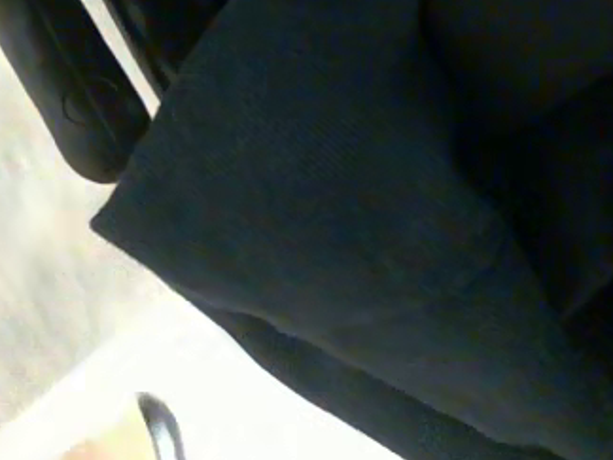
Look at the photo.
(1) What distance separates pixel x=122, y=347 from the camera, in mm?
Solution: approx. 700 mm
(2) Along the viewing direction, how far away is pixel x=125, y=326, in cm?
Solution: approx. 70.5 cm
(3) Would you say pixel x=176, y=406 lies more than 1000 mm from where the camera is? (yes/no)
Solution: no
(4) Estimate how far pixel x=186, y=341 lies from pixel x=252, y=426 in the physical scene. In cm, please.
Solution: approx. 16.2 cm
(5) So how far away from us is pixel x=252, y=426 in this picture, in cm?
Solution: approx. 49.1 cm
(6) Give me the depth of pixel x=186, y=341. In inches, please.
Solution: approx. 25.0 in
